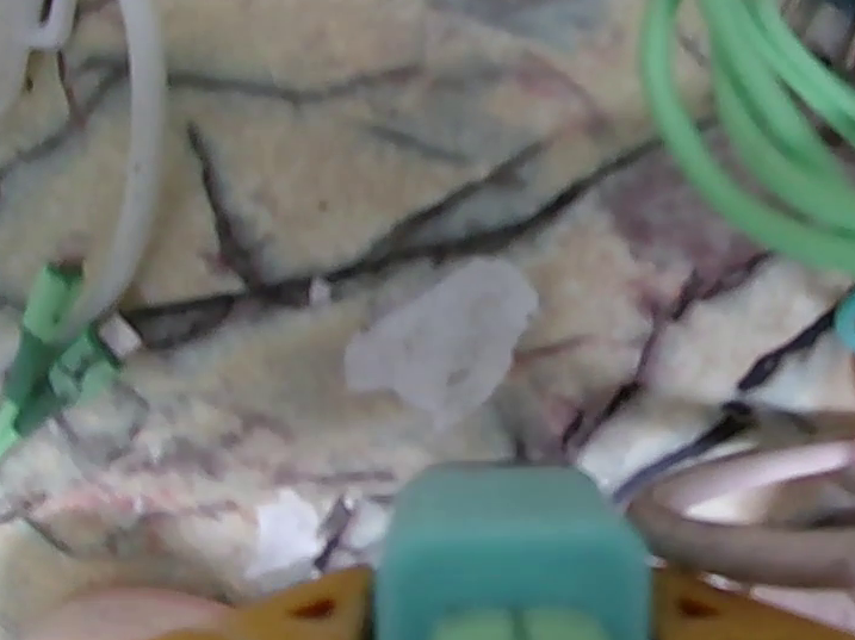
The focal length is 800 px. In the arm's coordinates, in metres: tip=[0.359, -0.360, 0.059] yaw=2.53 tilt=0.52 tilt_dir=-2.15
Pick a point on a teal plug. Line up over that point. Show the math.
Teal plug: pixel (508, 539)
Spot straight below the gripper: (467, 575)
Error right in the picture ≈ 0.004 m
Error up in the picture ≈ 0.013 m
Picture right, in the arm's axes = (cos(yaw), sin(yaw)) = (cos(2.53), sin(2.53)) = (-0.819, 0.574)
Picture up, in the arm's axes = (-sin(yaw), cos(yaw)) = (-0.574, -0.819)
Move = error right · picture right + error up · picture up = 0.004 · (-0.819, 0.574) + 0.013 · (-0.574, -0.819) = (-0.011, -0.008) m
Target = tip + move = (0.359, -0.360) + (-0.011, -0.008) = (0.348, -0.368) m
Distance to move = √((-0.011)² + (-0.008)²) = 0.014 m
Lined up before the move (within 0.02 m)? 0.014 < 0.02, so yes
